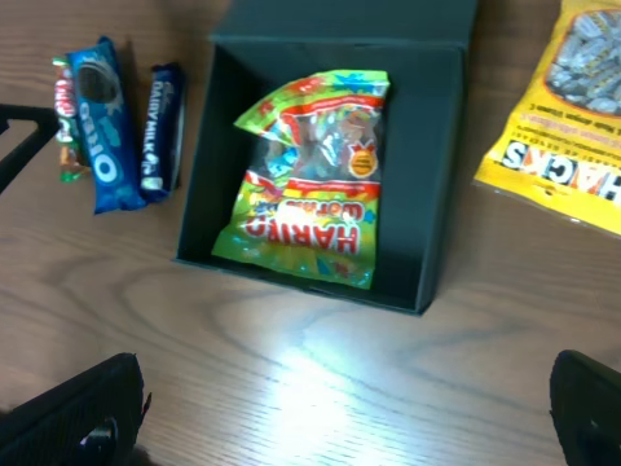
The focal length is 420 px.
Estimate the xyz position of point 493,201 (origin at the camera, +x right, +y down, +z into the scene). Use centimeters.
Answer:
(14.8, -2.6, 32.8)

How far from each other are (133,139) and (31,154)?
0.162 metres

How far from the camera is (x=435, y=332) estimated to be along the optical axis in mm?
339

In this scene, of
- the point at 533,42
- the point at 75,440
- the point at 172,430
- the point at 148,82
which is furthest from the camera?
the point at 148,82

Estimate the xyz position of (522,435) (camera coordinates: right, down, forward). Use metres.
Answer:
(0.163, 0.156, 0.311)

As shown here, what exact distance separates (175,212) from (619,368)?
411mm

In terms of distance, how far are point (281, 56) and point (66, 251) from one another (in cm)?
33.6

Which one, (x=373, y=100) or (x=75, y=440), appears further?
(x=373, y=100)

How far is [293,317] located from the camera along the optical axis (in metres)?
0.386

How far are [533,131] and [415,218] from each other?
0.111 m

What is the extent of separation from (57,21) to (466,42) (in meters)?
0.495

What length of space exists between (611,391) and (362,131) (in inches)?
11.69

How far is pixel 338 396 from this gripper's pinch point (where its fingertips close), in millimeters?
293

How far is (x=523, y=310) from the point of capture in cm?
31.6

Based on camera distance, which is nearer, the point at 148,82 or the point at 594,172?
the point at 594,172

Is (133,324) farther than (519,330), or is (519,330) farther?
(133,324)

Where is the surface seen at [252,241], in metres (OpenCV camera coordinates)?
(-0.051, 0.007, 0.380)

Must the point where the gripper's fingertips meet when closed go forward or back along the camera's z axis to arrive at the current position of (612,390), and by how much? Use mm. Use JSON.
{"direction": "back", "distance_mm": 24}

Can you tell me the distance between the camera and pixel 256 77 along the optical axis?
0.381 metres

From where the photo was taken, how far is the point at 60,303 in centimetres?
49.0

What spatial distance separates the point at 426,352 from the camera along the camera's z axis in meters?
0.341

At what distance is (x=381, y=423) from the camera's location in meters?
0.352

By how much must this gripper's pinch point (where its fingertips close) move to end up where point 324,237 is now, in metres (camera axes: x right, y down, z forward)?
(0.006, -0.031, 0.264)

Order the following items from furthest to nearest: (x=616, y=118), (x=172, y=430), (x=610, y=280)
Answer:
(x=172, y=430)
(x=610, y=280)
(x=616, y=118)

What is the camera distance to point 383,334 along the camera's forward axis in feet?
1.165

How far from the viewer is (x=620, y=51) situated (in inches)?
10.91

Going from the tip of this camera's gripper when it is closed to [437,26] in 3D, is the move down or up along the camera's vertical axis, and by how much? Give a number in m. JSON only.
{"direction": "up", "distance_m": 0.175}
